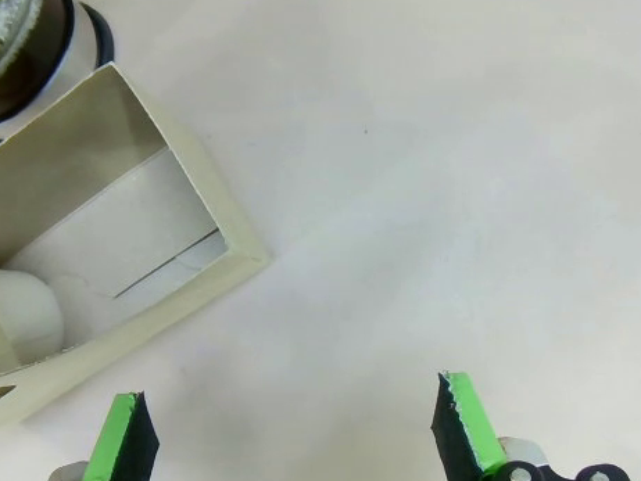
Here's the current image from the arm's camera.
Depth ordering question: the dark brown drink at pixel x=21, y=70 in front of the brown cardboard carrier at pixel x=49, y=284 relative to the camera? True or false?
True.
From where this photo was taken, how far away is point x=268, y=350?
About 23.8 centimeters.
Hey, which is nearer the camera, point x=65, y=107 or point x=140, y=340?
Point x=65, y=107.
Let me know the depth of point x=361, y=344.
About 23.7 centimeters.
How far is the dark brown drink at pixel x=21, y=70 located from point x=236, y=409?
About 19.2 centimeters.
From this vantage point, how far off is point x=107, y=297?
About 24.6 centimeters.
